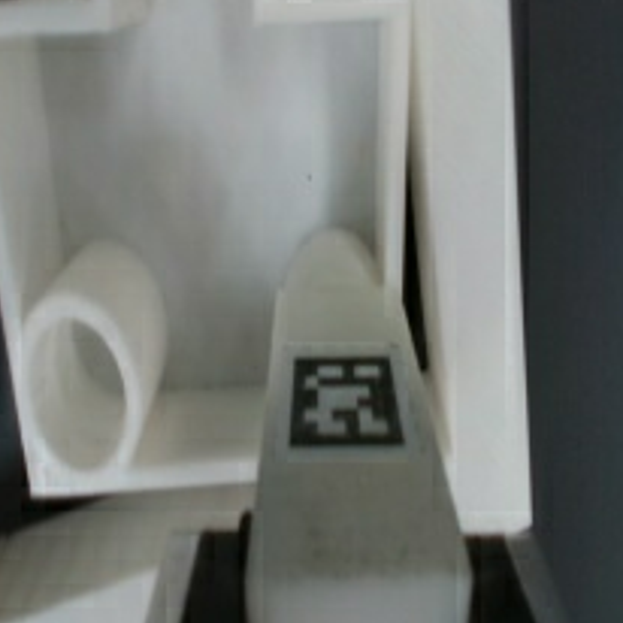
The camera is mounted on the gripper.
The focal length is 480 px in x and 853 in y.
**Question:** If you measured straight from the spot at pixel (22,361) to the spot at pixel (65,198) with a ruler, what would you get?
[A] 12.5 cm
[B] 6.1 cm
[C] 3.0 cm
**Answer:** C

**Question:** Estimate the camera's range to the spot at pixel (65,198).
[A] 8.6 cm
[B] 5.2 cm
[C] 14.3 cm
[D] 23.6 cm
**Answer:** C

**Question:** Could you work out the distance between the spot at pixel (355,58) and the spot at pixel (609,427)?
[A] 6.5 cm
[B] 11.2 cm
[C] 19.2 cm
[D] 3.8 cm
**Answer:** B

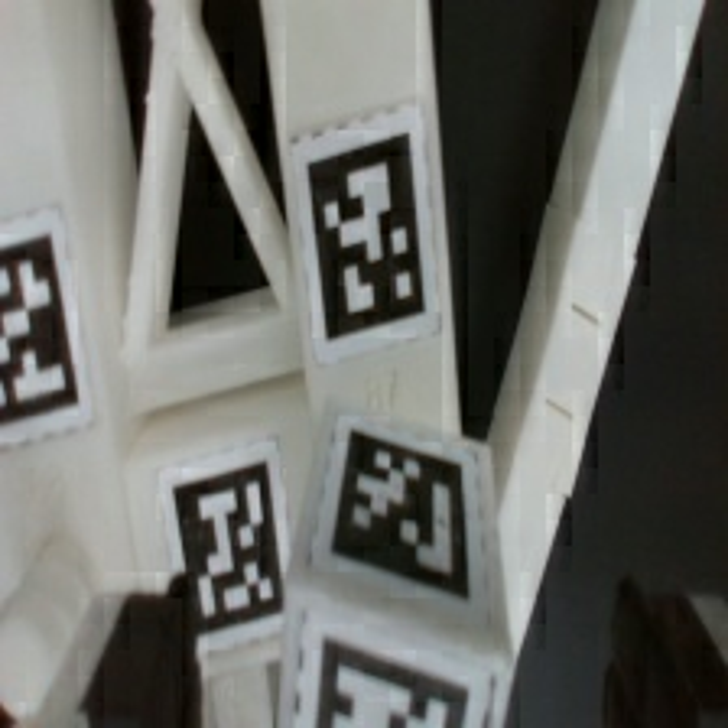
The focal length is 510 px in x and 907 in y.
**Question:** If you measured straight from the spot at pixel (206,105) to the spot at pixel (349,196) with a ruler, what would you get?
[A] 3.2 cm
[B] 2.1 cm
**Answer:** A

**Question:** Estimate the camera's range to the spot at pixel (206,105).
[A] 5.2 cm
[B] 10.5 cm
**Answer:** B

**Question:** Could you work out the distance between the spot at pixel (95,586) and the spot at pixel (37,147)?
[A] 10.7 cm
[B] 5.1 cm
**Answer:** B

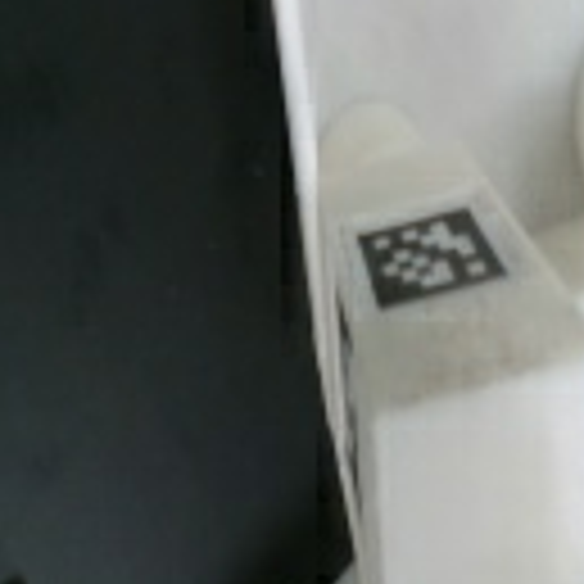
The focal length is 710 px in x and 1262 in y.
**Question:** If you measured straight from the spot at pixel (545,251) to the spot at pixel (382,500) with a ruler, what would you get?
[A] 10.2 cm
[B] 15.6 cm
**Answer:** A

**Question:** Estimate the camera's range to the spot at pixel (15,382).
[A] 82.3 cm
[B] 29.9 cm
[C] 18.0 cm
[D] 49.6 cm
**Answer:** C

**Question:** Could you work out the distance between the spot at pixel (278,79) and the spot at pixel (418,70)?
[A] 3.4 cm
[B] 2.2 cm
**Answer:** A

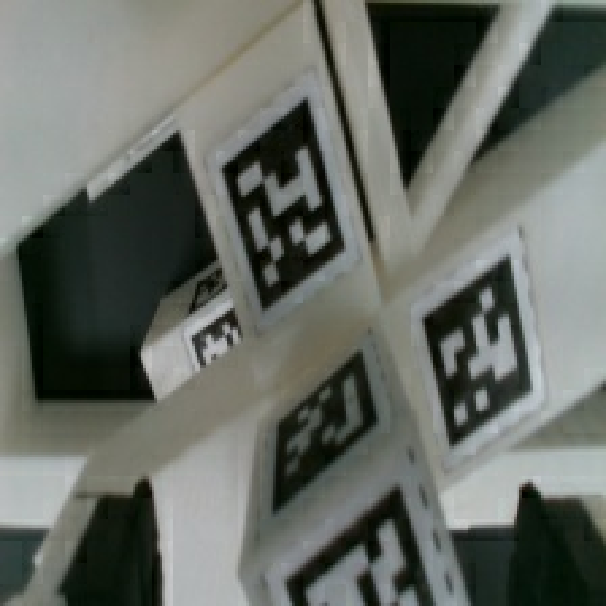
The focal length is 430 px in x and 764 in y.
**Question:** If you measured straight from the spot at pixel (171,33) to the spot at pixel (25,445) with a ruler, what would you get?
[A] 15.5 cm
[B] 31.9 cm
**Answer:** A

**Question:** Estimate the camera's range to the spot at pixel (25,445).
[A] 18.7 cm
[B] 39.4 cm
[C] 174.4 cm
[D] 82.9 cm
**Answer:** A

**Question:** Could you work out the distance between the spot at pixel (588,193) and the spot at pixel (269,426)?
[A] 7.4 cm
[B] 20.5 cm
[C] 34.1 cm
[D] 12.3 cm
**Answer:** A

